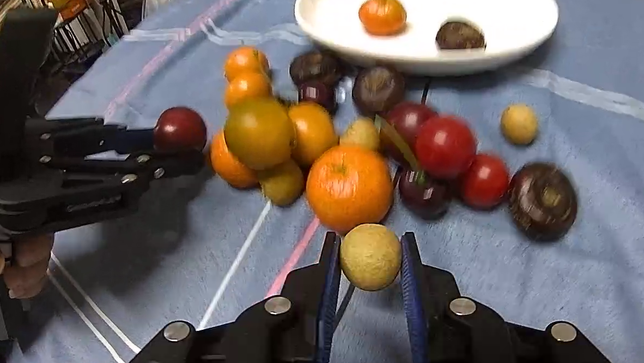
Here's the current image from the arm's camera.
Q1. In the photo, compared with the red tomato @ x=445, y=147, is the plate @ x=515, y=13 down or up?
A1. up

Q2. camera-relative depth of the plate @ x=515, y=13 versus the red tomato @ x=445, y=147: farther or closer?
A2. farther

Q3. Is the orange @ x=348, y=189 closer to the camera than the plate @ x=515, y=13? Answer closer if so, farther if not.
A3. closer

